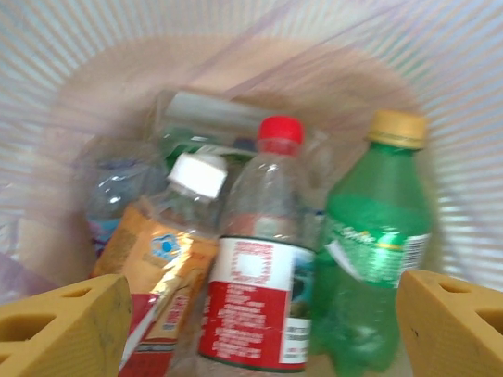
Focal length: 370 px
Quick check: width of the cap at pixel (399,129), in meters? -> 0.019 m.
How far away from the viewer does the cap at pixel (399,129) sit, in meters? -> 0.205 m.
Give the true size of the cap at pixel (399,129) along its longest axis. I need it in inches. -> 1.2 in.
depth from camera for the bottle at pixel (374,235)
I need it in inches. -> 7.8 in.
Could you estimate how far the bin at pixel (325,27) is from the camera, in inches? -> 7.8 in.
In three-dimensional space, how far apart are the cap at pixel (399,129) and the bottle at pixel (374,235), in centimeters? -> 6.1 cm.
